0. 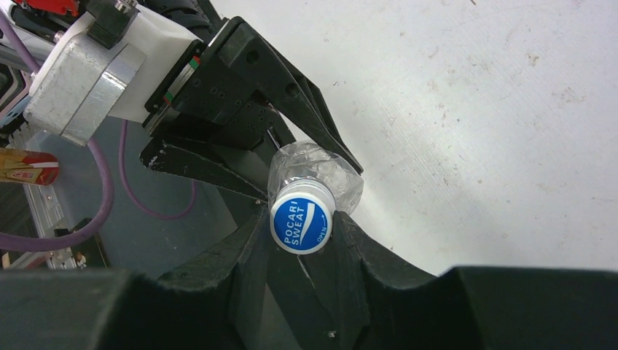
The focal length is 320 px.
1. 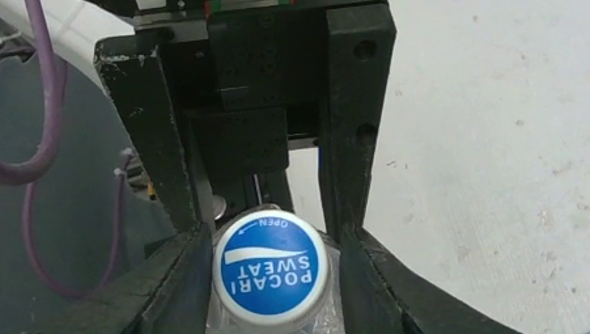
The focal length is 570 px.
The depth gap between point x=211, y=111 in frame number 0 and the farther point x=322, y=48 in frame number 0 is 355 mm.
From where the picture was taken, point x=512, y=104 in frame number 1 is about 570 mm away.
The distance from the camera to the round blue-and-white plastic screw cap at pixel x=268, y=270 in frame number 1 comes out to 137 mm.
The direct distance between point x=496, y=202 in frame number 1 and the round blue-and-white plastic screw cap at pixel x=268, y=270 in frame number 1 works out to 442 mm.
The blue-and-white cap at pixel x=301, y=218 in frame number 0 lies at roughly 142 mm from the camera.
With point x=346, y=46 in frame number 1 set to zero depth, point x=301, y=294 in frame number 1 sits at -46 mm.
